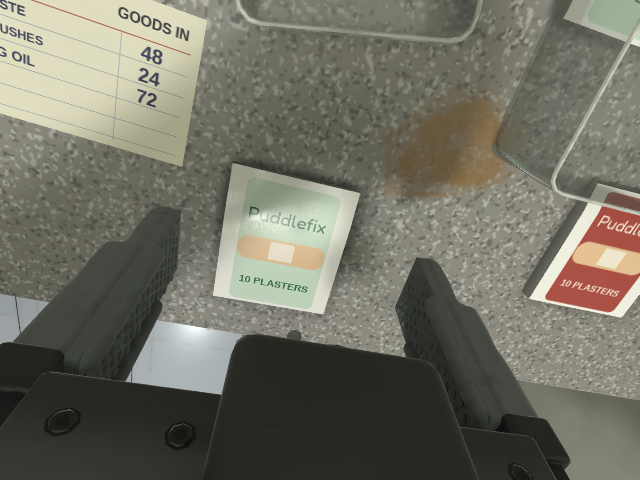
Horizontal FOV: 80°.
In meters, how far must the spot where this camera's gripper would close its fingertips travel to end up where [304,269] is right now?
0.08

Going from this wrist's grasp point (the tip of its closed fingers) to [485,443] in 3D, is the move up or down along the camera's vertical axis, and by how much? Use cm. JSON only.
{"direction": "down", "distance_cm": 3.0}

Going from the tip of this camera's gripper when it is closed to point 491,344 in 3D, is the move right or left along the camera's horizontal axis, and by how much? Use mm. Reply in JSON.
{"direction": "right", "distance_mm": 63}

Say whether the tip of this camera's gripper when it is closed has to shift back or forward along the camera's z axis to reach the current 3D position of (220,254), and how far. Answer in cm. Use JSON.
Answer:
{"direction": "forward", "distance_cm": 7.5}

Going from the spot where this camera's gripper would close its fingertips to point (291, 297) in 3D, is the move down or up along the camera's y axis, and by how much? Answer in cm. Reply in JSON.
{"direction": "down", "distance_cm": 2.9}

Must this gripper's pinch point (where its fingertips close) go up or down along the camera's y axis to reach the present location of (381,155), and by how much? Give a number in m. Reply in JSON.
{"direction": "up", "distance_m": 0.058}

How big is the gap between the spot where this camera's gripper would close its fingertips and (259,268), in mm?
86

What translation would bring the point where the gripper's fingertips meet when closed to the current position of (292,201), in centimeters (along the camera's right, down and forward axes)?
(-0.6, -3.2, 6.2)

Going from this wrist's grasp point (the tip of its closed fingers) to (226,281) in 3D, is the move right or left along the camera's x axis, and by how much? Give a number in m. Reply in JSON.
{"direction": "left", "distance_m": 0.050}

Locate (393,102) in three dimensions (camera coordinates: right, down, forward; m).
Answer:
(0.040, -0.074, 0.204)

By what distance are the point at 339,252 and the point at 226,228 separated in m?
0.07

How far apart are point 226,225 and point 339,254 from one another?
0.231 ft

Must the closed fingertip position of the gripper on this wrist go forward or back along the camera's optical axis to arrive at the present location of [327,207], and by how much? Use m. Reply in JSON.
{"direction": "forward", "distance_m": 0.064}

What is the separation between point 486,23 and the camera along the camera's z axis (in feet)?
0.62

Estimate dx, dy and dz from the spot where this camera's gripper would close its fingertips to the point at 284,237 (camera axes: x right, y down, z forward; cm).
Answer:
(-1.2, -1.1, 7.1)

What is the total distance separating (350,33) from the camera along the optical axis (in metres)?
0.13

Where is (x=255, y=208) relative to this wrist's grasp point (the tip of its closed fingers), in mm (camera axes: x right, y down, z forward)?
(-28, -28, 63)

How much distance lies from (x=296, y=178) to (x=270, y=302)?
0.09 meters

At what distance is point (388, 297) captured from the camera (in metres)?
0.27

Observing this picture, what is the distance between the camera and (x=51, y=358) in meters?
0.08
